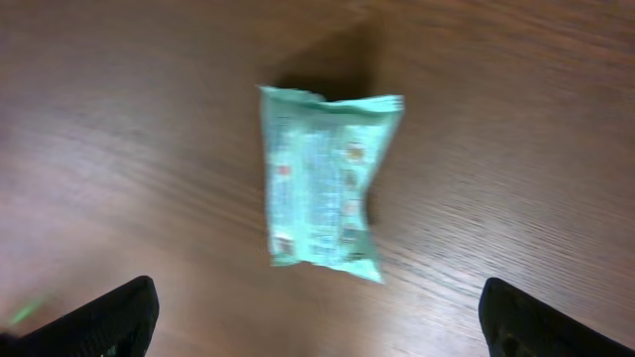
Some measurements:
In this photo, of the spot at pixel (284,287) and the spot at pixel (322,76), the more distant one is the spot at pixel (284,287).
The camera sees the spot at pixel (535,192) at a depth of 19 centimeters.
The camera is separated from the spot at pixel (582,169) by 18 centimeters.
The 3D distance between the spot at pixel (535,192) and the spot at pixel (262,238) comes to 19 centimeters.
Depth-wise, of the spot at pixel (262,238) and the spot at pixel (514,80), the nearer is the spot at pixel (514,80).
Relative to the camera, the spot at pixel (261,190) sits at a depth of 23 centimeters.
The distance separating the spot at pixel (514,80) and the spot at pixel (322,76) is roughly 10 centimeters.
